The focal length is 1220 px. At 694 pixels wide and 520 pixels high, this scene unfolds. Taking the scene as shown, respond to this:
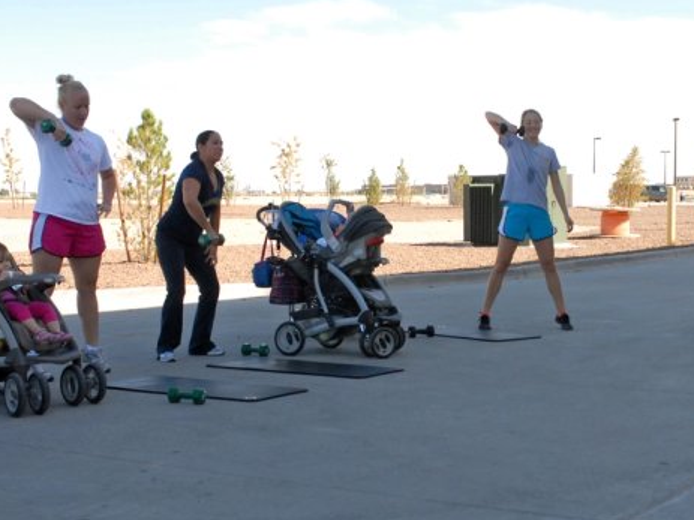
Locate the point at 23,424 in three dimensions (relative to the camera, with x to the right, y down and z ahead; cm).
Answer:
(-178, 91, 669)

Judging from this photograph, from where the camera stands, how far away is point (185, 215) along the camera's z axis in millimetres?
9445

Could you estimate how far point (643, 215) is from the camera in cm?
5085

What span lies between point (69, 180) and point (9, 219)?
4275cm

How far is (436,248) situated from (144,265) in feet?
22.7

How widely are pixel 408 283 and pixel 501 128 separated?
526cm

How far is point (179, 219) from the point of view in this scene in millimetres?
9414

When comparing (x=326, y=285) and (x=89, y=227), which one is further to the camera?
(x=326, y=285)

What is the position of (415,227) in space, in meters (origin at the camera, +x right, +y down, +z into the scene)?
(2.09, -1.00, 37.03)

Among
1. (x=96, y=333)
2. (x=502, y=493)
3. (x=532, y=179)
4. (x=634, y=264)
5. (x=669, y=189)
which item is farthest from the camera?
(x=669, y=189)

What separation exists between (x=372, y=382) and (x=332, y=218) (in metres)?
2.16

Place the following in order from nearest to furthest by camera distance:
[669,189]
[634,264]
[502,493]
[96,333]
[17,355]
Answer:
[502,493], [17,355], [96,333], [634,264], [669,189]

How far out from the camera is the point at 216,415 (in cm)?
692

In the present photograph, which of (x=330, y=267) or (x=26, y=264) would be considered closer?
(x=330, y=267)

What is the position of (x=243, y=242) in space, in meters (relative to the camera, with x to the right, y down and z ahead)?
(-2.36, -0.41, 27.78)

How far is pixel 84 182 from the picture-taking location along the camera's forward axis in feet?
26.4

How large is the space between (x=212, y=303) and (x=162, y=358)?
633 millimetres

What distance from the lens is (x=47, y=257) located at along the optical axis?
7905 mm

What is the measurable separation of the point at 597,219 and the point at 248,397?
38828 mm

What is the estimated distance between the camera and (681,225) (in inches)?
1506

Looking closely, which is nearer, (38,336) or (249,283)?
(38,336)

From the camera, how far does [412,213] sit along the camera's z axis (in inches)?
2095

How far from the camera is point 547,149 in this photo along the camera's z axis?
10.9 m
